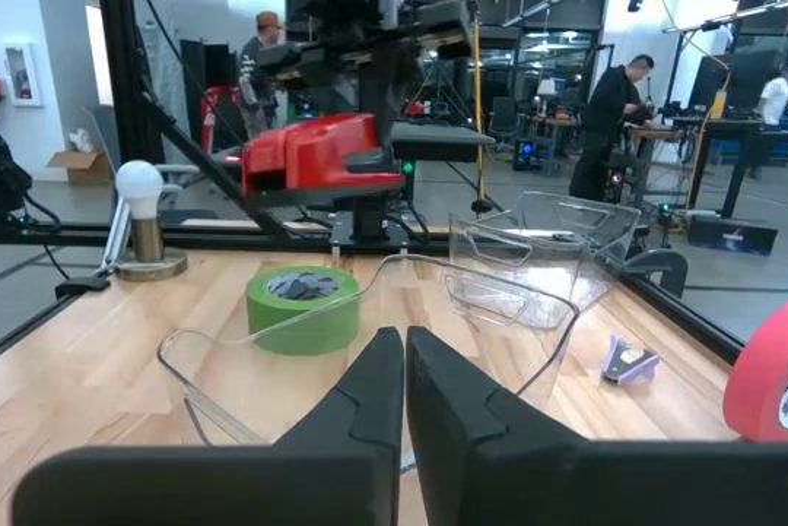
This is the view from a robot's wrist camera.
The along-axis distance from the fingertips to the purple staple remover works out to 27.9 cm.
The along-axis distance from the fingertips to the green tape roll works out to 36.6 cm.
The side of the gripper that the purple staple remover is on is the right.
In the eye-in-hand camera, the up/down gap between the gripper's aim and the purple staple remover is 18.9 cm down.
